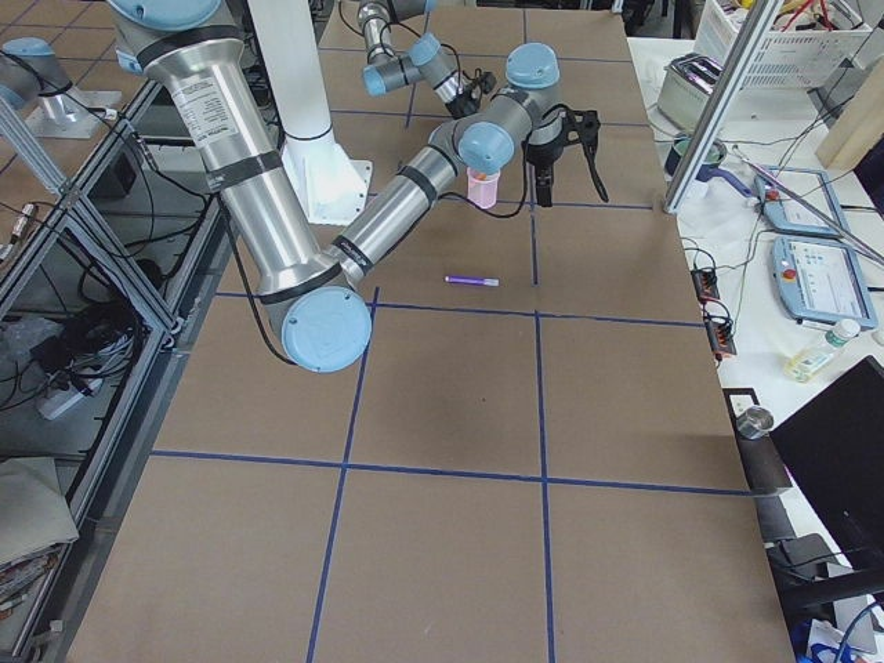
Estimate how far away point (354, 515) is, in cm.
96.9
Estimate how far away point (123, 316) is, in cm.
205.1
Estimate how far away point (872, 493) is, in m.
0.795
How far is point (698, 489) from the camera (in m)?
0.997
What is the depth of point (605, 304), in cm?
125.8
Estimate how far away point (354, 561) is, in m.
0.924
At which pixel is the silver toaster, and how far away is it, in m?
(689, 80), 1.745 m
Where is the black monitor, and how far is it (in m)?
(833, 446), 0.857 m
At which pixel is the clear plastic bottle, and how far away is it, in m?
(800, 368), 1.223 m
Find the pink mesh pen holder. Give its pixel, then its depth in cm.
(482, 189), 141.9 cm
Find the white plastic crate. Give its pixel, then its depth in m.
(805, 42), 1.845 m
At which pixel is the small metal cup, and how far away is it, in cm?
(754, 423), 108.9 cm
